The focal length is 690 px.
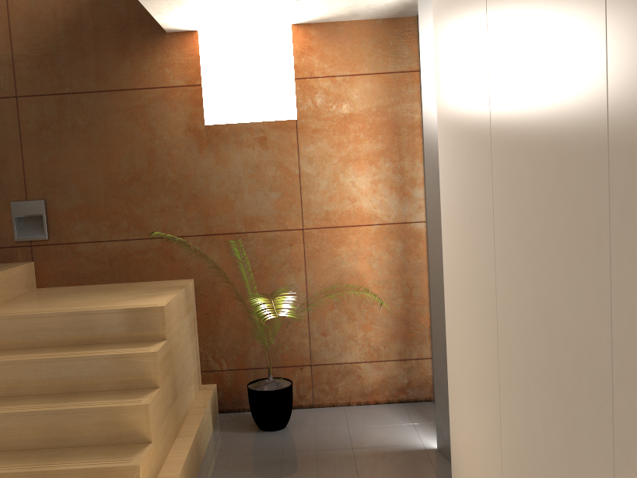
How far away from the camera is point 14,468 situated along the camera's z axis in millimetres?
2880

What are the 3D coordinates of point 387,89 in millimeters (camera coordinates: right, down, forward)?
(445, -960, 4482)

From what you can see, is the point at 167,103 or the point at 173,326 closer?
the point at 173,326

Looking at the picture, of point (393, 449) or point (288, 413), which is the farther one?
point (288, 413)

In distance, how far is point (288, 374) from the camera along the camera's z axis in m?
4.62

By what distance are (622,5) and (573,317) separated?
2.18ft

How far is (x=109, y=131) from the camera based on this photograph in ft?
14.6

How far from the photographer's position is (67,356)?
3324 mm

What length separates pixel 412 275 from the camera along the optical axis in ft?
15.1

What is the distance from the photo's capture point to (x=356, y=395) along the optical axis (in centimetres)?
464

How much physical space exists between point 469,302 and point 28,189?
3.18 m

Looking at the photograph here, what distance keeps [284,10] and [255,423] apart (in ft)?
8.38

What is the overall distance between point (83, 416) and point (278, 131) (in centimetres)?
221

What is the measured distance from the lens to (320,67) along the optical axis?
4460 millimetres

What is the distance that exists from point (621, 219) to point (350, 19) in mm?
3423

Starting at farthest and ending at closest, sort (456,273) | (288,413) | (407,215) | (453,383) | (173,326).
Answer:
(407,215) > (288,413) > (173,326) > (453,383) > (456,273)

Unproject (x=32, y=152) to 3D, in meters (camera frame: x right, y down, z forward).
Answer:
(-1.87, -0.57, 4.45)

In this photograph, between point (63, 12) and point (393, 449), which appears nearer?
point (393, 449)

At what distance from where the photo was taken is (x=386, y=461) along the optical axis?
3.72m

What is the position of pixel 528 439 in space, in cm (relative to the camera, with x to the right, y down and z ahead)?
(58, 56, 193)

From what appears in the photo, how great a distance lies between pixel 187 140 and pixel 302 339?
4.97 feet

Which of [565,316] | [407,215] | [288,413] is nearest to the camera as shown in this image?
[565,316]

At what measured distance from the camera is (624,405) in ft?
4.36
